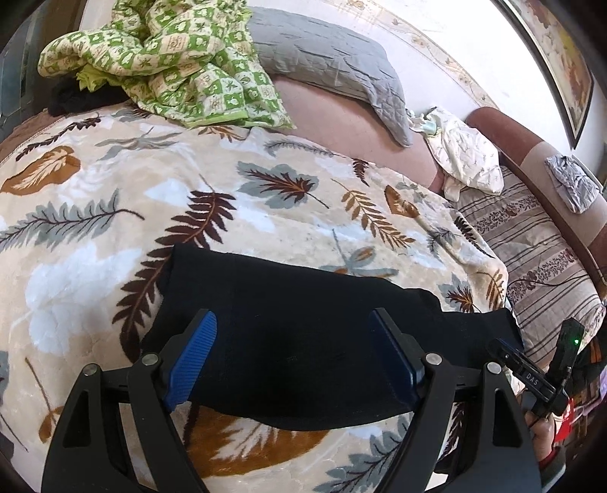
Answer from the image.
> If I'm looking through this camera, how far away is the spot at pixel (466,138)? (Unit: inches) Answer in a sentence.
The distance between the lens and the spot at pixel (466,138) is 24.4 inches.
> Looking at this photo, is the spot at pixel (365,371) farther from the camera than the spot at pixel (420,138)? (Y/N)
N.
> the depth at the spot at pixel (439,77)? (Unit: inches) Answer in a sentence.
Looking through the camera, the spot at pixel (439,77) is about 26.4 inches away.
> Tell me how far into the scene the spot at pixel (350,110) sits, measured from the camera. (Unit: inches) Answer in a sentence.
In this image, the depth of the spot at pixel (350,110) is roughly 22.6 inches.
